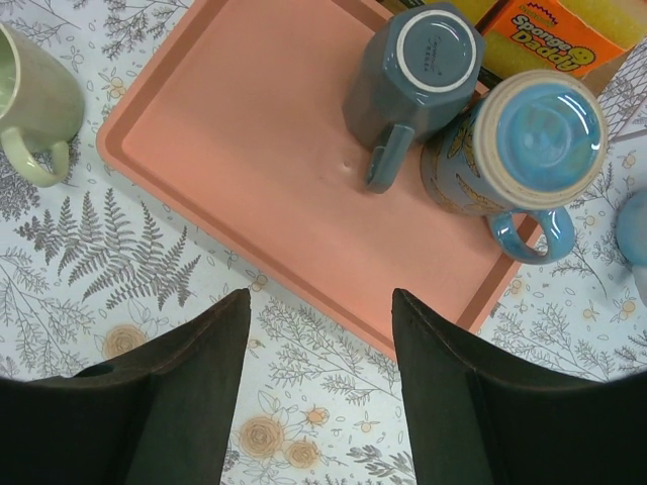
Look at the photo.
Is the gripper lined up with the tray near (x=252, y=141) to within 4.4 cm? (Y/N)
N

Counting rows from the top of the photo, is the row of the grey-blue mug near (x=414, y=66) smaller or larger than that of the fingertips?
smaller

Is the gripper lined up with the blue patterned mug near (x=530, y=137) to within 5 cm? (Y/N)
N

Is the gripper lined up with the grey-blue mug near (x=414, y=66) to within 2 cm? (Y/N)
N

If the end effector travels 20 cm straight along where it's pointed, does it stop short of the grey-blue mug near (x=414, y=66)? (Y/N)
N

